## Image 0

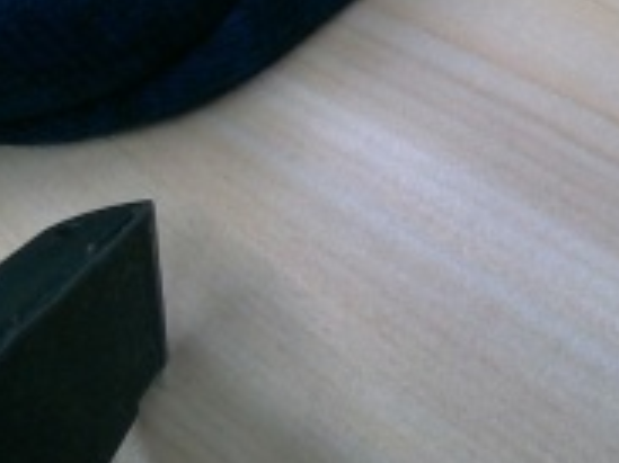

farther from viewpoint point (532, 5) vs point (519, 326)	point (532, 5)
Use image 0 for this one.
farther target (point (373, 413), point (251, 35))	point (251, 35)
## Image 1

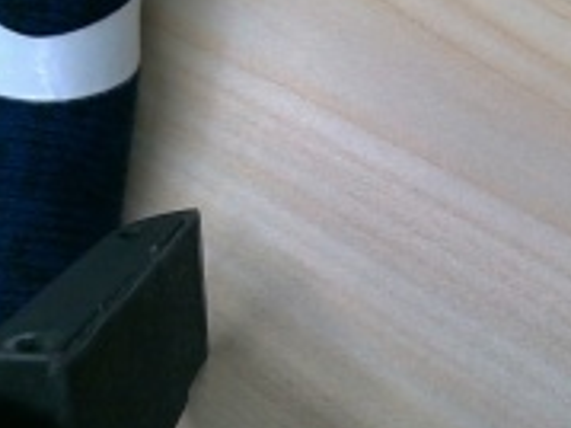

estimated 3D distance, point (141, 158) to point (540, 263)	70 mm
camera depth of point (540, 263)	105 mm
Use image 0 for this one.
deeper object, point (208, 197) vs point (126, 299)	point (208, 197)
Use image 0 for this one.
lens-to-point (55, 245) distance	76 mm
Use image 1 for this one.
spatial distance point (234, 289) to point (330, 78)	42 mm
